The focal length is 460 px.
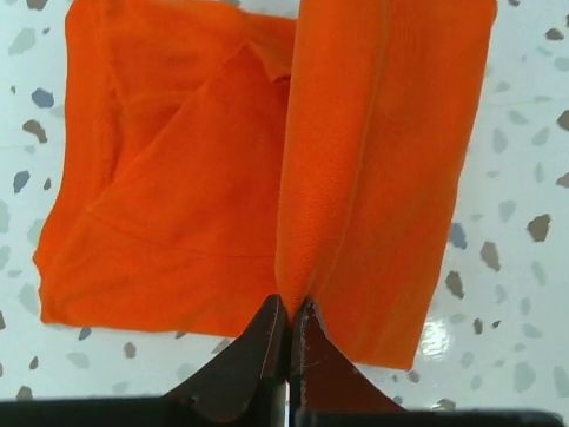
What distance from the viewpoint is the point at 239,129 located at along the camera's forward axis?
0.301 metres

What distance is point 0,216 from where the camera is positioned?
0.314 m

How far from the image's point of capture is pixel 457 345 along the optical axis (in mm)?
291

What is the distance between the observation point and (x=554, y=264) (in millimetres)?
293

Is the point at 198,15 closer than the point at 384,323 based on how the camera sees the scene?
No

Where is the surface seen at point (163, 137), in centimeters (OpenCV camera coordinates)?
(-7.7, -4.8, 30.1)

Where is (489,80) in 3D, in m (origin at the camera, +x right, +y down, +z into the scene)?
(0.140, -0.091, 0.306)

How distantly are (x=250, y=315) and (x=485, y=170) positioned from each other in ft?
0.603

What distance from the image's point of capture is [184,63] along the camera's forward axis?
1.006ft

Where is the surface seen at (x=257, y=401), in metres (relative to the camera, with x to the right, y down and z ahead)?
(-0.004, 0.030, 0.072)

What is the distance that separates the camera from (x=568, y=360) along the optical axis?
28.7 centimetres

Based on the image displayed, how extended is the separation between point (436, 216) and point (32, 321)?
27.1 cm

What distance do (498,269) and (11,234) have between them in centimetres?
32.4

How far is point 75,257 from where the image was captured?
297 millimetres

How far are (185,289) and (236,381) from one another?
0.222 metres

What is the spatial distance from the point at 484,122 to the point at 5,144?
32.2cm

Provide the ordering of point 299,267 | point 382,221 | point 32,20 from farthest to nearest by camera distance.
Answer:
point 32,20 → point 382,221 → point 299,267

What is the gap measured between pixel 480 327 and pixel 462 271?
38 millimetres

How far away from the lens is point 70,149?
1.012 feet

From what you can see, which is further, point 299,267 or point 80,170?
point 80,170

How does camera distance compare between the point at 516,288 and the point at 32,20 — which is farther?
the point at 32,20

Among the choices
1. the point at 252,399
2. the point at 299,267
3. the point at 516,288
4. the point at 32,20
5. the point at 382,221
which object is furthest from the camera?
the point at 32,20

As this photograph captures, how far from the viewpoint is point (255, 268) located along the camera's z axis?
0.296m
